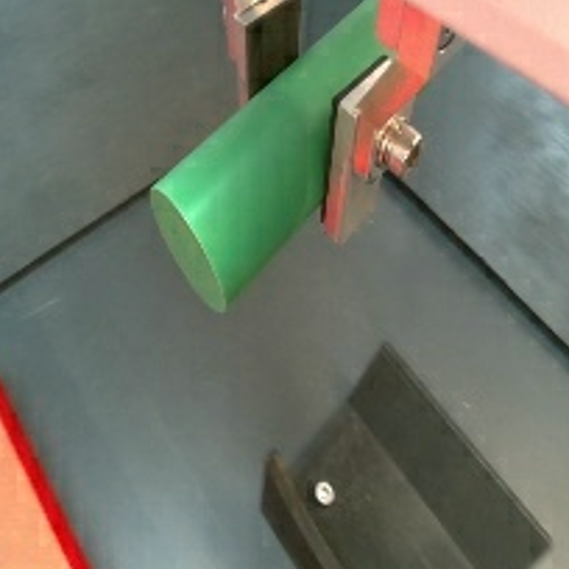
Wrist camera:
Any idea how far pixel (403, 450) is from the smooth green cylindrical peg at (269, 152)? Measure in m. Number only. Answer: 0.206
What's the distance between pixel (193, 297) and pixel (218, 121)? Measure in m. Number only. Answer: 0.131
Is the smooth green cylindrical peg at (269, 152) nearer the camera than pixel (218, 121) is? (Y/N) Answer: Y
